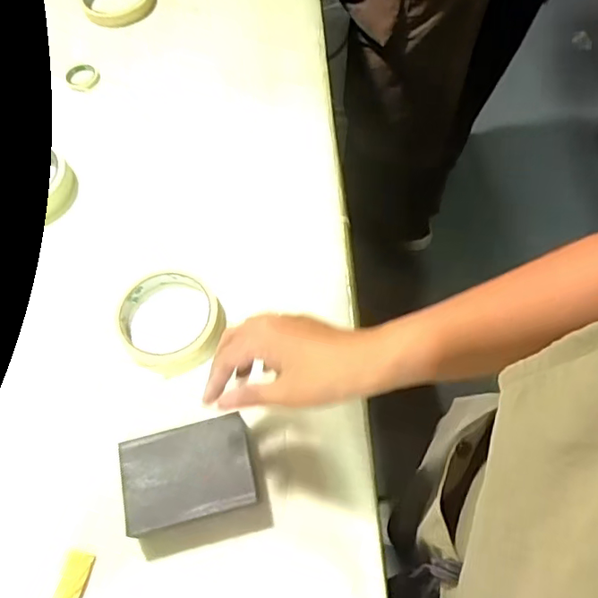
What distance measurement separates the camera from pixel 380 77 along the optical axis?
838mm

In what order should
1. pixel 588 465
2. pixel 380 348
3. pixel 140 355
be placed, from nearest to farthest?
pixel 588 465 < pixel 380 348 < pixel 140 355

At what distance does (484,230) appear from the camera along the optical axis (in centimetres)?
137.1

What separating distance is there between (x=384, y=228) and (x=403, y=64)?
50.5 cm

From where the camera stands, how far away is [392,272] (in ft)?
4.471

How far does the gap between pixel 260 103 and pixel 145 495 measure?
1.440 ft

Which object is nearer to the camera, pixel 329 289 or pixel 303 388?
pixel 303 388

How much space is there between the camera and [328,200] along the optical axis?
2.318ft

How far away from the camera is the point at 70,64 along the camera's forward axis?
0.649 metres

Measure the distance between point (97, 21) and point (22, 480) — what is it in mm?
534

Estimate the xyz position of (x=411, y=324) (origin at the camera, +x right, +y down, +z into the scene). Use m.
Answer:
(0.073, 0.017, 0.358)

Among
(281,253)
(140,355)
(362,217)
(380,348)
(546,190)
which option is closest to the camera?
(380,348)

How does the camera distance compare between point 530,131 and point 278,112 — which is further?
point 530,131

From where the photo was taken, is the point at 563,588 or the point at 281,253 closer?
the point at 563,588

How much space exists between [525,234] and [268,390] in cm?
116.3

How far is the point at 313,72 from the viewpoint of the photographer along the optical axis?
62.9 cm

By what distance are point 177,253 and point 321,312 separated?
0.209m

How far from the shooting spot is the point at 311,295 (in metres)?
0.749

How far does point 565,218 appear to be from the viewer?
136.8cm

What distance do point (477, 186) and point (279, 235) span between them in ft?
2.777

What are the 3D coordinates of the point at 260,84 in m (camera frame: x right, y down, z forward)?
(-0.043, -0.244, 0.630)

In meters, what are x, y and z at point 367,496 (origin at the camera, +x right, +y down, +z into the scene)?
(0.053, 0.151, 0.424)

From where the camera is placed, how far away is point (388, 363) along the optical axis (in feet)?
1.149
